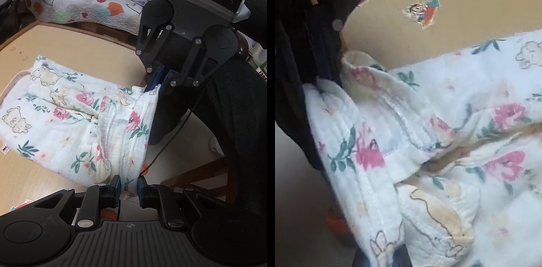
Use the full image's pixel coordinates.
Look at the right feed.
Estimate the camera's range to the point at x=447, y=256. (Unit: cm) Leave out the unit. 15.9
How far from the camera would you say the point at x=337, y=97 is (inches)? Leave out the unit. 7.6
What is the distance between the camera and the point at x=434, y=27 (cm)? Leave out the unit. 29.9
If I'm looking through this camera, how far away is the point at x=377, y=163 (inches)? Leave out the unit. 6.4
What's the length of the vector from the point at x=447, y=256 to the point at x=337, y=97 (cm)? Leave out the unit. 10.5
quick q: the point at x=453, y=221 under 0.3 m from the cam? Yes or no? yes
